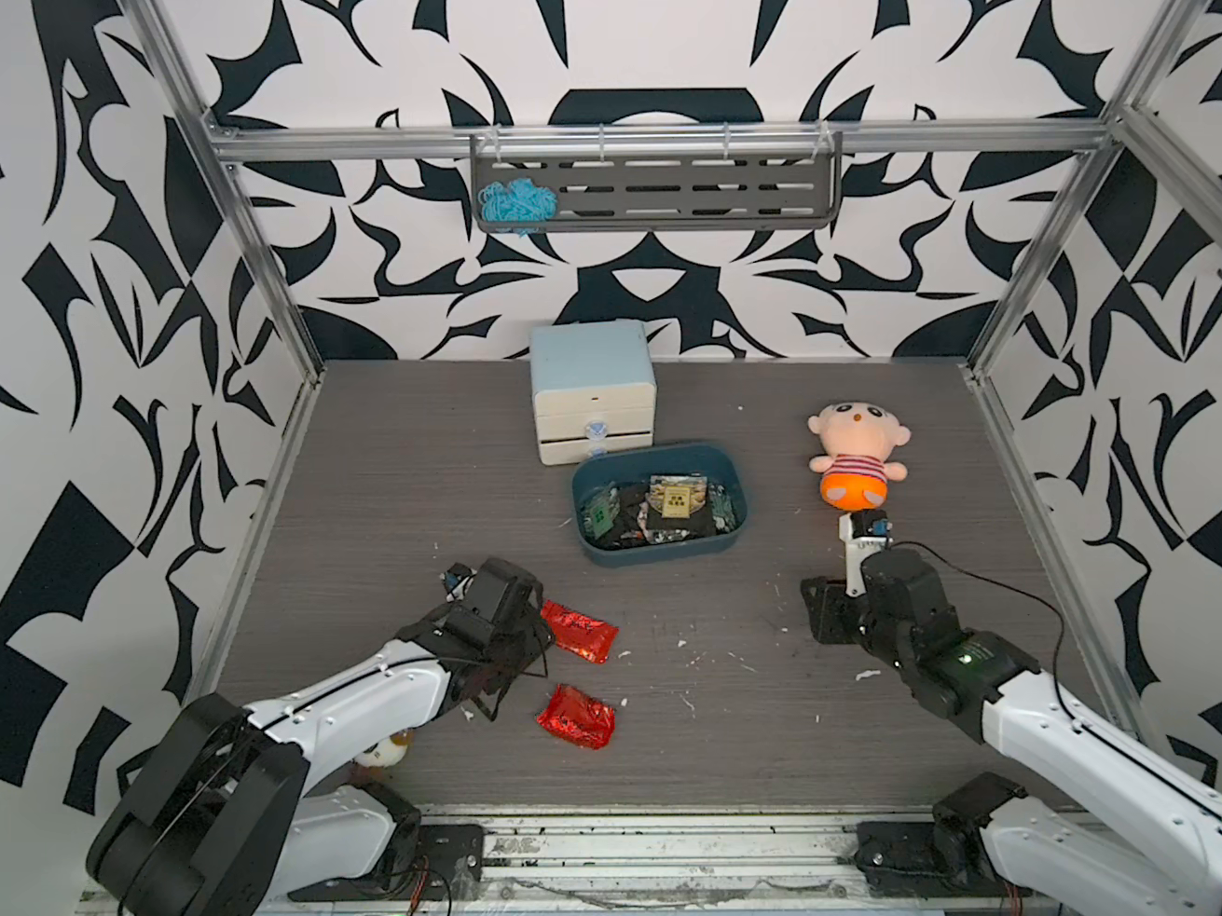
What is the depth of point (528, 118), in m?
0.94
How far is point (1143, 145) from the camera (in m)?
0.86
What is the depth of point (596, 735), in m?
0.82
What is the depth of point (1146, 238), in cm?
89.1
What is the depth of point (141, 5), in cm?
79.8
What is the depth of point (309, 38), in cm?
85.3
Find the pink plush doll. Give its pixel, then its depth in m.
(857, 469), 1.011 m
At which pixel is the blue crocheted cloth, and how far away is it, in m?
(520, 203), 0.925 m
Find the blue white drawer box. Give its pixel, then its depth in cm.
(596, 387), 98.4 cm
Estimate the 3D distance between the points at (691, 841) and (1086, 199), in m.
0.99
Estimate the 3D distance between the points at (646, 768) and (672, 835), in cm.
7.3
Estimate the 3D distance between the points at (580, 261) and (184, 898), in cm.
90.8
